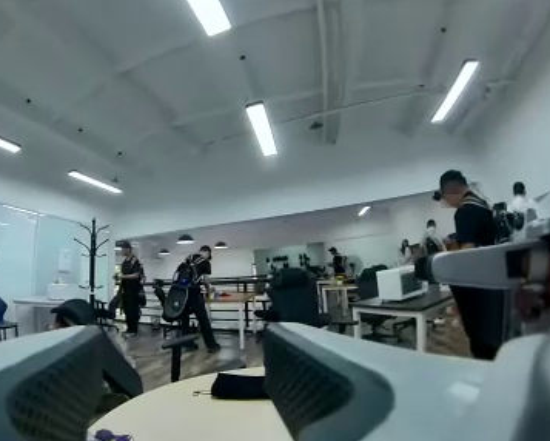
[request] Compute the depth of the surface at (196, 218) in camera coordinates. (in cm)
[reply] About 471.0 cm from the camera.
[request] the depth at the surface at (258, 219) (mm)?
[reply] Somewhere near 4623 mm.
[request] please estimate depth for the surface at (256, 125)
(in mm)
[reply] About 2720 mm from the camera.
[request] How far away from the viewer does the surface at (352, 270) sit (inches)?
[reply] 237.3 in or so.
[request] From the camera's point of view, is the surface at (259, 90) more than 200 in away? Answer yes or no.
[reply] no
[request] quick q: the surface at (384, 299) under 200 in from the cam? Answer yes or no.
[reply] yes
